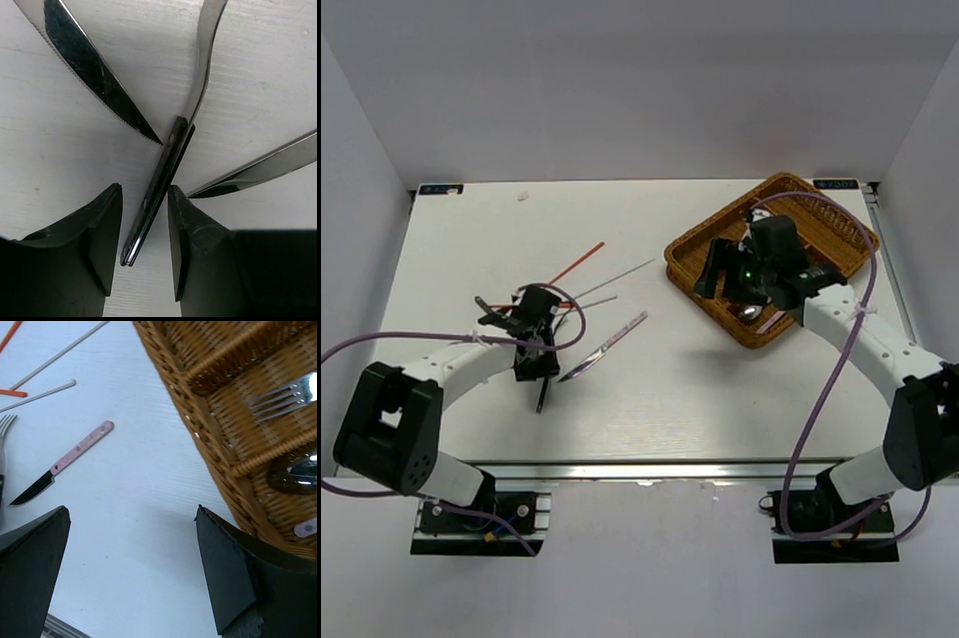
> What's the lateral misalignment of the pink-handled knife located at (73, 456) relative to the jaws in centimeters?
8.7 cm left.
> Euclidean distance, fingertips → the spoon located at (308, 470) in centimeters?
About 16.6 cm.
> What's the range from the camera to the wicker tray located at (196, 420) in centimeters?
About 21.4 cm.
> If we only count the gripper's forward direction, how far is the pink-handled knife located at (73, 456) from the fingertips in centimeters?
About 16.0 cm.
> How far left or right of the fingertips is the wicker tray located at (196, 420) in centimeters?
5.0 cm right.
